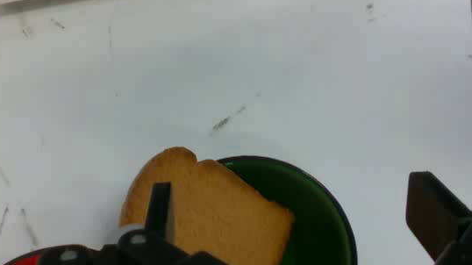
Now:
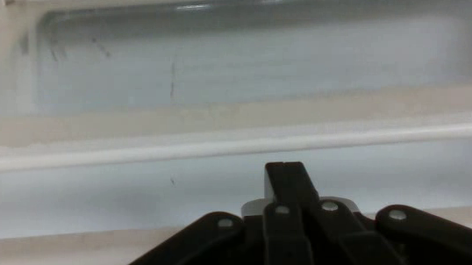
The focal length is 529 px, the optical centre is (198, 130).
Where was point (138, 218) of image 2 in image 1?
[97, 122]
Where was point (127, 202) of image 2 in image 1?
[89, 114]
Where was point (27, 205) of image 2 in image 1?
[20, 125]
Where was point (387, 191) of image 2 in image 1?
[257, 84]
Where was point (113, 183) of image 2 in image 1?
[78, 104]
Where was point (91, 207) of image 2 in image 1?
[65, 120]
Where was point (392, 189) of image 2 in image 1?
[260, 82]
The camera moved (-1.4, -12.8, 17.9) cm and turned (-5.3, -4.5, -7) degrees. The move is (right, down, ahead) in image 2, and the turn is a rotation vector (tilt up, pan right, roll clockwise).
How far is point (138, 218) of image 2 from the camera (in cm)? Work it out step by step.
In image 1: (97, 122)
Lens distortion: small
Corrected for the turn = (97, 122) rotated by (5.3, 4.5, 7) degrees = (144, 64)
Shift in y = 64 - 218 = -154 px
Pixels from centre = 64 - 130 = -66 px
Depth = (focal length * move down - pixels from centre * move ahead) / shift = (529 * (-12.8) - (-66) * 17.9) / (-154) = (-6771.2 - (-1181.4)) / (-154) = -5589.8 / (-154) = 36.3 cm
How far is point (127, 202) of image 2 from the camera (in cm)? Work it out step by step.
In image 1: (89, 114)
Lens distortion: small
Corrected for the turn = (89, 114) rotated by (5.3, 4.5, 7) degrees = (137, 55)
Shift in y = 55 - 202 = -147 px
Pixels from centre = 55 - 130 = -75 px
Depth = (focal length * move down - pixels from centre * move ahead) / shift = (529 * (-12.8) - (-75) * 17.9) / (-147) = (-6771.2 - (-1342.5)) / (-147) = -5428.7 / (-147) = 36.9 cm
